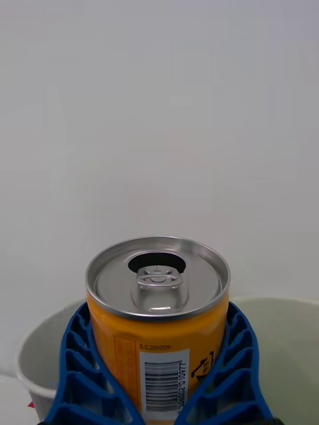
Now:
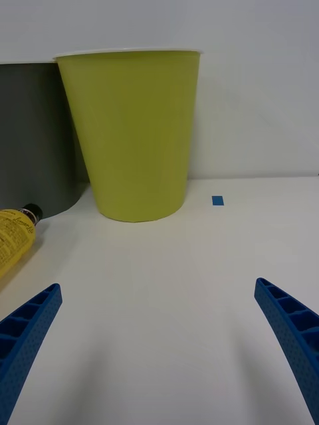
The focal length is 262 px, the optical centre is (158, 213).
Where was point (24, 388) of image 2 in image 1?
out of view
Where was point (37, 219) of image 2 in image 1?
out of view
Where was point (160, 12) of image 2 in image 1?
[304, 247]
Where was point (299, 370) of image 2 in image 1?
on the gripper
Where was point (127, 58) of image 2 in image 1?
out of view
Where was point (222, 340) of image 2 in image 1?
out of view
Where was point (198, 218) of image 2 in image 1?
out of view
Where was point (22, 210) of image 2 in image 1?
out of view
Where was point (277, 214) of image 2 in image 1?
out of view
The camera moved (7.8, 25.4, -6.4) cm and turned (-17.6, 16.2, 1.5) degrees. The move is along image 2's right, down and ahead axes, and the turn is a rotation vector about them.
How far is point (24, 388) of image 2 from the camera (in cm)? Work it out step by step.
In image 1: out of view, so can't triangulate
Depth ~ 19.8 cm
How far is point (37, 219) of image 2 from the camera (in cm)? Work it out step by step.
In image 1: out of view, so can't triangulate
Depth ~ 37.1 cm
